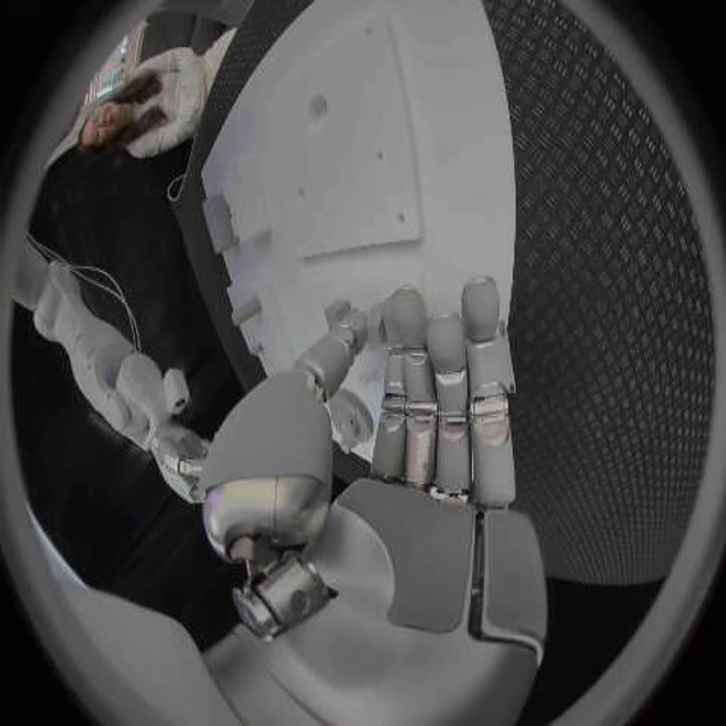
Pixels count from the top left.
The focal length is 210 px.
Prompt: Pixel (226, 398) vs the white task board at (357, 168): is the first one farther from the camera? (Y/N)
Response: Y

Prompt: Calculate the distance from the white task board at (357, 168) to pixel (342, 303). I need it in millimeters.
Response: distance from the white task board at (357, 168) to pixel (342, 303) is roughly 74 mm

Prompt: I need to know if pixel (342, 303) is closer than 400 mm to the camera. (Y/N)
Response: Y

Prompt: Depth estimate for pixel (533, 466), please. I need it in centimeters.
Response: The depth of pixel (533, 466) is 12.9 cm.

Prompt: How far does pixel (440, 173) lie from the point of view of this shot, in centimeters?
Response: From where the picture was taken, pixel (440, 173) is about 8.4 cm away.

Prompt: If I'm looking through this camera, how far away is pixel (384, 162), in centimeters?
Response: Pixel (384, 162) appears at a camera distance of 9.0 cm.

